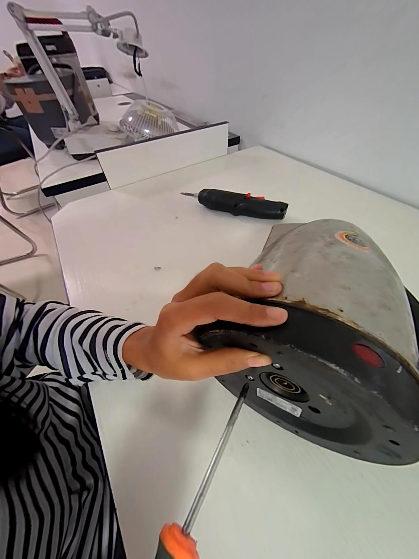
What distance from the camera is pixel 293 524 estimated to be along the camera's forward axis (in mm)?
166

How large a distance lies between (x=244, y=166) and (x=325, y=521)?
2.389ft

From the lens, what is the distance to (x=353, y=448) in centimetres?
14.5

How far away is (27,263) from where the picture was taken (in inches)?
60.51

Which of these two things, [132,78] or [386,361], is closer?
[386,361]

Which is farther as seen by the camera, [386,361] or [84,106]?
[84,106]

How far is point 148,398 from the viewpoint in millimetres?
228

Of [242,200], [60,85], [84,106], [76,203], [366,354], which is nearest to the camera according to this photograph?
[366,354]

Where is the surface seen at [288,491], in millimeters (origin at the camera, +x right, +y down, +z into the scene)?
(71, 189, 177)

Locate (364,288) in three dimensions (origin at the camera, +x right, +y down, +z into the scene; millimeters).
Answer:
(99, 6, 127)

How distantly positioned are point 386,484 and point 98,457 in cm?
37.9

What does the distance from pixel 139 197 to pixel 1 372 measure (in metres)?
0.444

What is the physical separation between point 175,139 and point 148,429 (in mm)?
656

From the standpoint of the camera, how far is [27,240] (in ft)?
4.847

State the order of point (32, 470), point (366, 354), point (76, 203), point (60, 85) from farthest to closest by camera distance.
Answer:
point (60, 85) → point (76, 203) → point (32, 470) → point (366, 354)

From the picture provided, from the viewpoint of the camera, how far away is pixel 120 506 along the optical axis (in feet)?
0.576

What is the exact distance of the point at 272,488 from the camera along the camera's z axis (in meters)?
0.180

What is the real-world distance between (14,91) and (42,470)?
977 mm

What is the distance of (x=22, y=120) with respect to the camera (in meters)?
1.666

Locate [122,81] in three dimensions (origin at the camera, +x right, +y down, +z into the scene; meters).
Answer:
(-0.696, -1.582, 1.584)

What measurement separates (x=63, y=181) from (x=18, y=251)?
1.350 m

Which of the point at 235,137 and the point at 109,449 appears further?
the point at 235,137

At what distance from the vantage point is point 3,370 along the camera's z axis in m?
0.213
